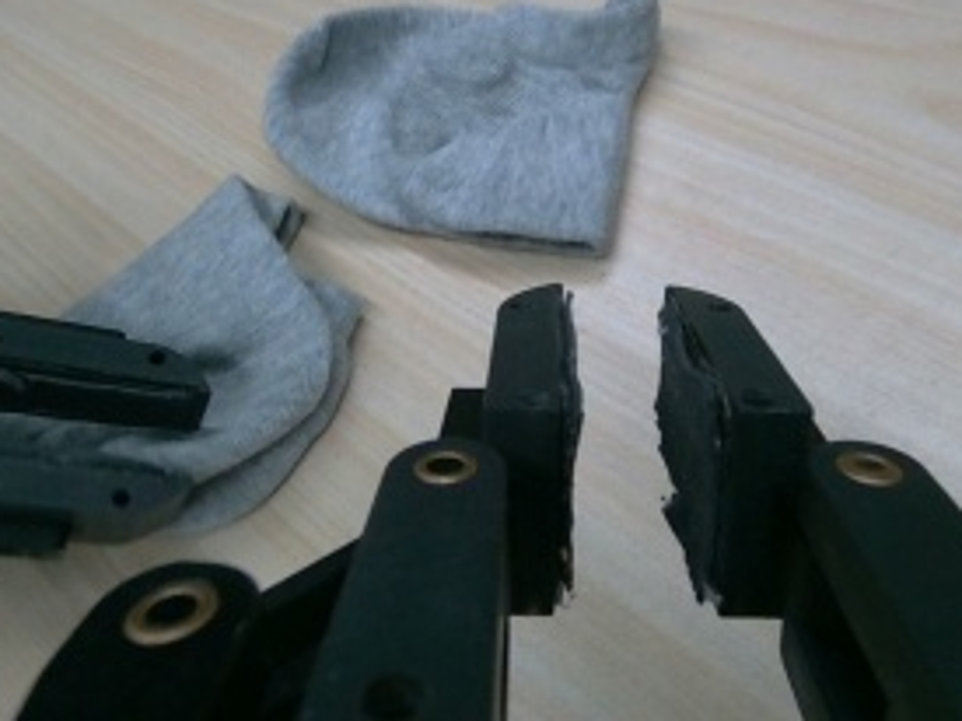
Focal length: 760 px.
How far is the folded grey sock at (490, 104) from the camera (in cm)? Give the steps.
Actual size ≈ 9.4 cm
Edge pixels: (271, 84), (630, 118)
Apparent size = √((630 - 271)² + (118 - 84)²) = 361 px
Distance from the camera = focal length · actual size / apparent size = 760 · 9.4 / 361 = 19.8 cm
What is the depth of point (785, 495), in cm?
7.2
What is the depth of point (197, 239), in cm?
20.0
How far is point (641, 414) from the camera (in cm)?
15.5
